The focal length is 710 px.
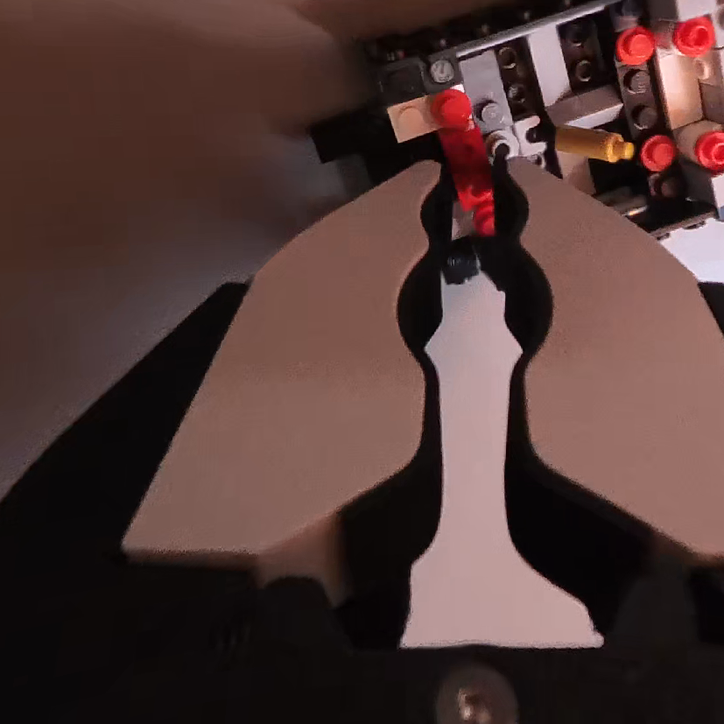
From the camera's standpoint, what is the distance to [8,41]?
134 millimetres

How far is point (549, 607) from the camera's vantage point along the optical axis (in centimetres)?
21.8

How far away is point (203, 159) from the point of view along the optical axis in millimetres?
147

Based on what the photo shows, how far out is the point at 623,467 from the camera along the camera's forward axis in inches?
2.81

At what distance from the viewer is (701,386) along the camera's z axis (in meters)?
0.077
